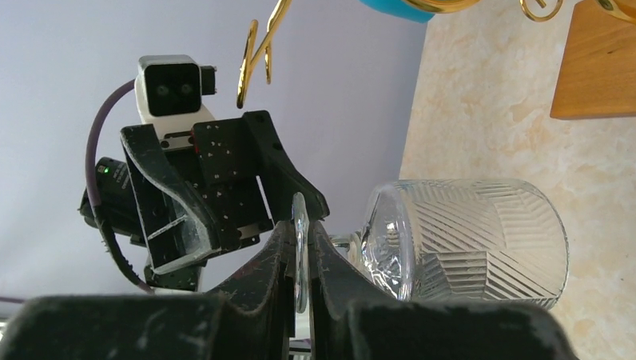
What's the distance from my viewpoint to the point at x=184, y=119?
27.4 centimeters

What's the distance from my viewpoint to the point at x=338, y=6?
75.8 centimeters

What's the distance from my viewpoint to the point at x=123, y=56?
69.5 centimeters

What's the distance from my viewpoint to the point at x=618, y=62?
31.1 centimeters

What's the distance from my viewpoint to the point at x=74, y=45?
67.6 centimeters

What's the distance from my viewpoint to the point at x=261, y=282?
8.1 centimeters

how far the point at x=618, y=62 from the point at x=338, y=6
57.3 centimeters

